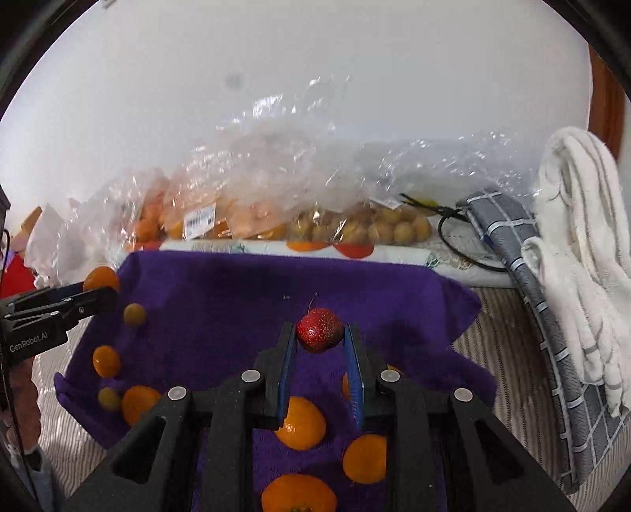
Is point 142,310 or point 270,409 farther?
point 142,310

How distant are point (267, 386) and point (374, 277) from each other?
0.448 ft

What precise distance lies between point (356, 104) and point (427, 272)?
0.631 ft

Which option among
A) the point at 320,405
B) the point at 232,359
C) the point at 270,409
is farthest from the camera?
the point at 232,359

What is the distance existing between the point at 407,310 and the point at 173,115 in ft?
1.312

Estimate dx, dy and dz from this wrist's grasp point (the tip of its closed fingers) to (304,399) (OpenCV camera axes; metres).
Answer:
(-0.011, 0.044, 0.004)

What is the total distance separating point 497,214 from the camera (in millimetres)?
185

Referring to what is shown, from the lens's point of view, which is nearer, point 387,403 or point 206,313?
point 387,403

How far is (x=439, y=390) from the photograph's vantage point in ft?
0.392

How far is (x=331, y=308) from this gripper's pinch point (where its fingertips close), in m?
0.073

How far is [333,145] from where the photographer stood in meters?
0.231

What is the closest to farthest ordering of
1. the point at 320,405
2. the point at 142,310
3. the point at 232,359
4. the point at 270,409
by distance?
the point at 270,409 < the point at 320,405 < the point at 232,359 < the point at 142,310

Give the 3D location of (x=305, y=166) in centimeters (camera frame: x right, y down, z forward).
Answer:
(-1.6, -11.1, 24.7)

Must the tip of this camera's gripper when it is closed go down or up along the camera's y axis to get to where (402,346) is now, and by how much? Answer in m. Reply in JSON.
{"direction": "down", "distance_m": 0.020}

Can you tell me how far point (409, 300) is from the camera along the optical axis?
179 mm

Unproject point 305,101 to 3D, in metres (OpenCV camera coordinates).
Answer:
(-0.015, -0.167, 0.202)

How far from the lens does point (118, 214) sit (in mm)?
270

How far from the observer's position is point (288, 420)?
0.397 ft

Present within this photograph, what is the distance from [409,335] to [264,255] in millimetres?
137

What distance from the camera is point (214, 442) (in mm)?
46

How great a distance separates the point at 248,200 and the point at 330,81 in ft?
0.521

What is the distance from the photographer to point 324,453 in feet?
0.403

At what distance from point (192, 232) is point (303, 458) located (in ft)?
0.893

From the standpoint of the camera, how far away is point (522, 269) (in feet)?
0.487

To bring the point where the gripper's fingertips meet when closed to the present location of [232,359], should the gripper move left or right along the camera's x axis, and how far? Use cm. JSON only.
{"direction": "left", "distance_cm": 7.2}

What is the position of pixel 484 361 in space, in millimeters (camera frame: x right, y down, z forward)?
(136, 77, 158)

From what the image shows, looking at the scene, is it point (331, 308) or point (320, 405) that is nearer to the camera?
point (320, 405)
